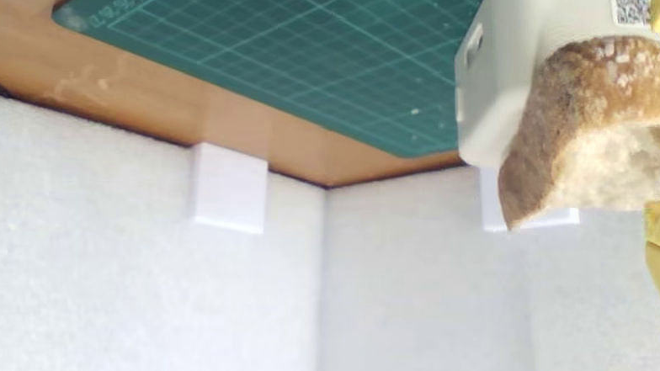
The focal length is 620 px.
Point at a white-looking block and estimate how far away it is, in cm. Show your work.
Position in the image: (228, 181)
Edges: (225, 228), (230, 150)
Size in pixels = √((230 - 225)² + (228 - 150)²) = 78 px
Actual size ≈ 6.3 cm
Depth = focal length · actual size / size in pixels = 620 · 6.3 / 78 = 50.1 cm
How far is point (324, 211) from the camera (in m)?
0.597
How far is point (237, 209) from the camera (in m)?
0.510
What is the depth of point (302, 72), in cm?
35.9
